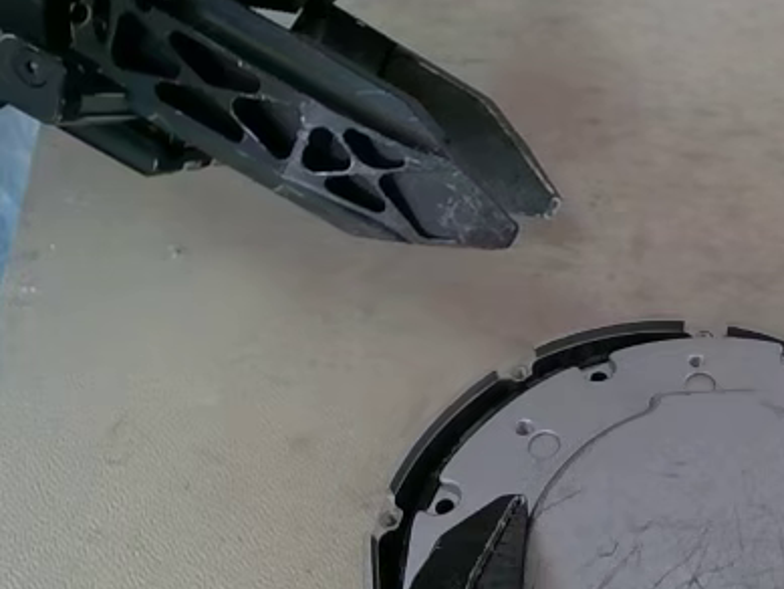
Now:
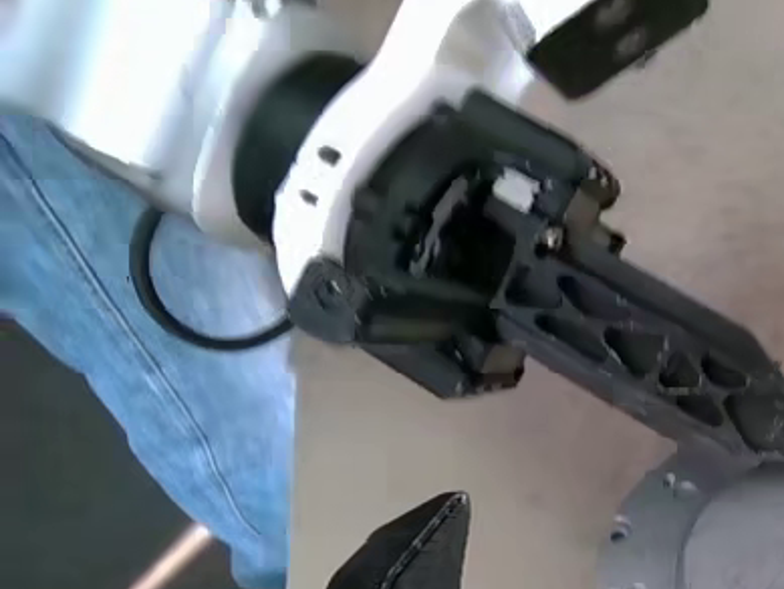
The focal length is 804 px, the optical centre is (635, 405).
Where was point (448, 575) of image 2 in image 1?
on the gripper
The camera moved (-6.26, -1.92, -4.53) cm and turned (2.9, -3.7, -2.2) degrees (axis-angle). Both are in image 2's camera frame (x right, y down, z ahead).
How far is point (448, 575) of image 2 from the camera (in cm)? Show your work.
In image 1: it moves with the camera, so can't triangulate
Estimated depth: about 9.2 cm
